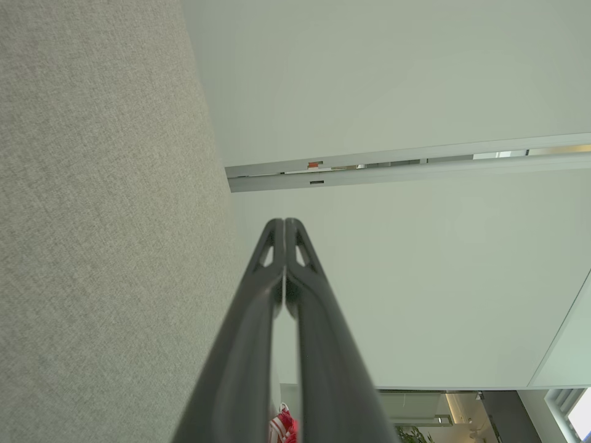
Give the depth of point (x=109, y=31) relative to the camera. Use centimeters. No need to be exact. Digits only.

20

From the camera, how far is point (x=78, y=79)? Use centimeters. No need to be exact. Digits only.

17

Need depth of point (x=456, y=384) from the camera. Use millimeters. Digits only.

1181

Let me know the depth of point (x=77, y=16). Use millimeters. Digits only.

171

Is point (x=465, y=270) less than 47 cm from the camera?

no

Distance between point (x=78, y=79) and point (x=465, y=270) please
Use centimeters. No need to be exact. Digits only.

97

